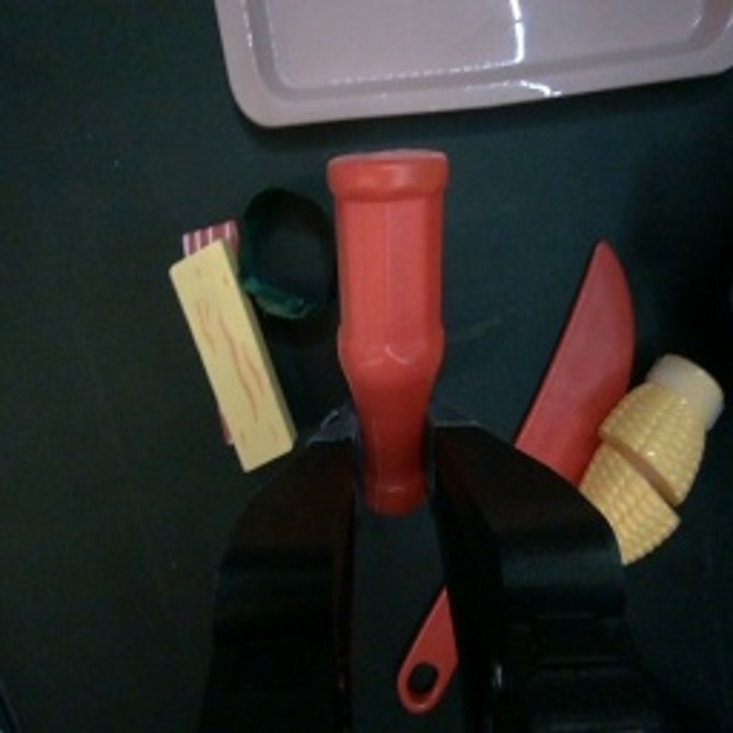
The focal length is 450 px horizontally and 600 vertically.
> Point x=625, y=184 is how far from the camera, in centimeters? Number only.
20.4
> At what distance from the camera does point x=705, y=247 appear, in centimeters? Number only.
20.7
> how far away is point x=628, y=327 from the camera in this shot
(in centimeters) Number only.
21.0
> If you stretched a string from point x=705, y=247 straight to point x=293, y=147, how long would it be, in centimeters? Number only.
19.4
> Which is closer: point x=413, y=585, point x=488, y=73?
point x=488, y=73
> I want to know how far point x=293, y=147 is from the camera. (in centimeters) Number only.
20.4
